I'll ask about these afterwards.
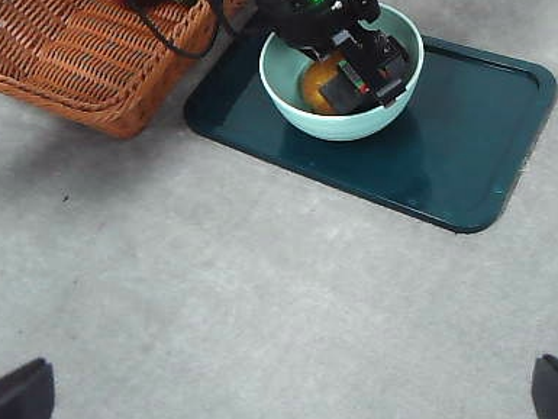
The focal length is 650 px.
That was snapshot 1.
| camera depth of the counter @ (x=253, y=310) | 44.0 centimetres |
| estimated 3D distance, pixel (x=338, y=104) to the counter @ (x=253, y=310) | 15.9 centimetres |
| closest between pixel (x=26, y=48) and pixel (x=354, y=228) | pixel (x=354, y=228) |
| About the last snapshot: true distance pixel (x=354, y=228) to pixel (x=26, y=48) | 33.9 centimetres |
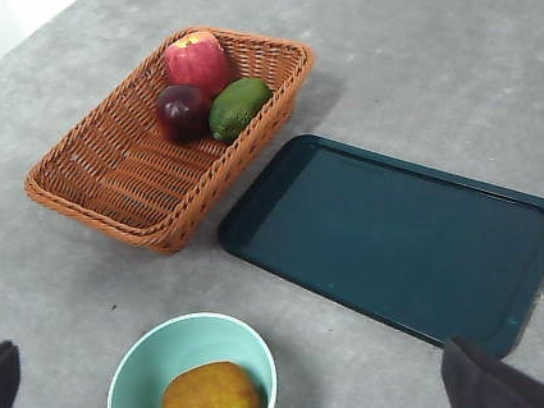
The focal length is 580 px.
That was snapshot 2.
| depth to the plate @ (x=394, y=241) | 50.2 centimetres |
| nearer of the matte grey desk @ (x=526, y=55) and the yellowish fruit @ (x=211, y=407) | the yellowish fruit |
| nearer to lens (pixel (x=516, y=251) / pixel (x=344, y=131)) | pixel (x=516, y=251) |
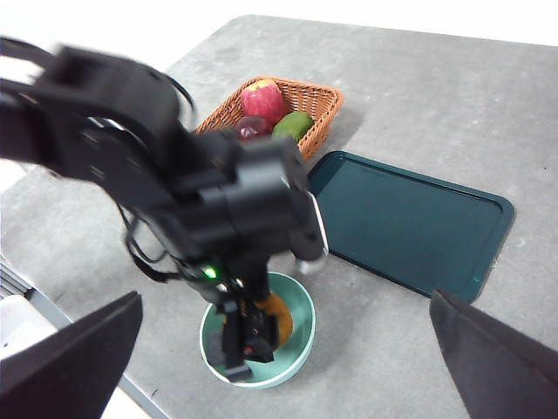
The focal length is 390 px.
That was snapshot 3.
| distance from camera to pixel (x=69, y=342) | 9.0 centimetres |
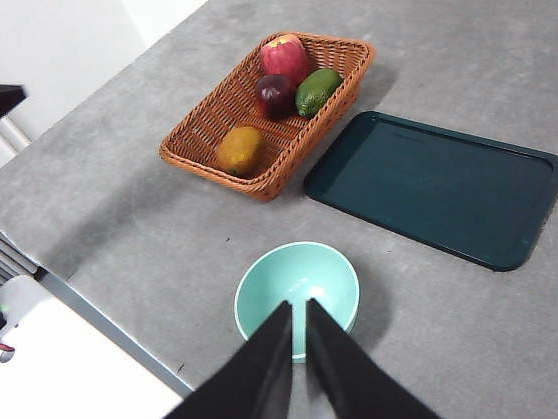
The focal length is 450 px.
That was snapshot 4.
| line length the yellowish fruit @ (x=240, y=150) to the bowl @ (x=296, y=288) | 20.0 centimetres |
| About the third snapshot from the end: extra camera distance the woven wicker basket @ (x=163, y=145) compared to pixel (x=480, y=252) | 14.9 centimetres |
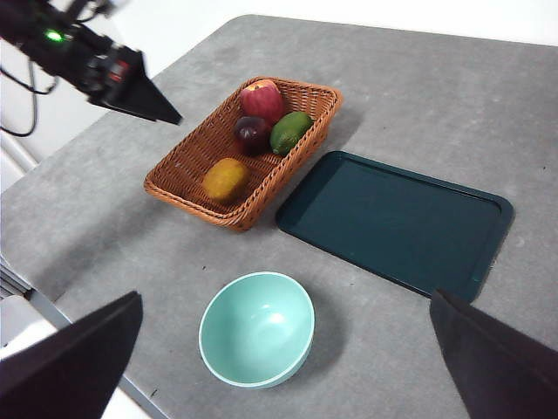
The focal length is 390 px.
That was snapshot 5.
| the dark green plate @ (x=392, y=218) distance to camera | 49.9 centimetres |
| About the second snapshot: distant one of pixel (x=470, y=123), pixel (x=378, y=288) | pixel (x=470, y=123) |
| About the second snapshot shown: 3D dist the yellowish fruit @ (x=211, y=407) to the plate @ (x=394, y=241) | 21.2 centimetres |
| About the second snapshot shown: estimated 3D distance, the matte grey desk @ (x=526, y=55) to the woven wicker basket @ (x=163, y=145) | 39.6 centimetres |
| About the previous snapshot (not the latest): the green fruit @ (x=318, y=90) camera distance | 59.3 centimetres |
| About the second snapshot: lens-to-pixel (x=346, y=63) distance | 68.3 centimetres |
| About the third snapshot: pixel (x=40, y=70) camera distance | 22.6 centimetres |
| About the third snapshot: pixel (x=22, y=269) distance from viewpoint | 59.3 centimetres |
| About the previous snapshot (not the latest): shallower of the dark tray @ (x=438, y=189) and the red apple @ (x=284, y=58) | the dark tray |
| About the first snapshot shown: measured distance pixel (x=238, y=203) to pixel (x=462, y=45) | 22.5 centimetres |
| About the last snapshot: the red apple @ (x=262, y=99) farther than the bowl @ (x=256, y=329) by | 17.9 centimetres |
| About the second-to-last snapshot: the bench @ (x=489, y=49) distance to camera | 63.7 centimetres |
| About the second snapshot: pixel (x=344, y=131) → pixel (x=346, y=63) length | 11.6 centimetres |
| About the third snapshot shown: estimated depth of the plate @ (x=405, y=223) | 49.2 centimetres |
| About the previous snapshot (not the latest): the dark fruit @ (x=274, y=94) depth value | 61.0 centimetres |
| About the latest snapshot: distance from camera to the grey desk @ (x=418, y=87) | 66.3 centimetres |
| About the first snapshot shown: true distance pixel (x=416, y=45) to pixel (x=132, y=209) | 24.3 centimetres |
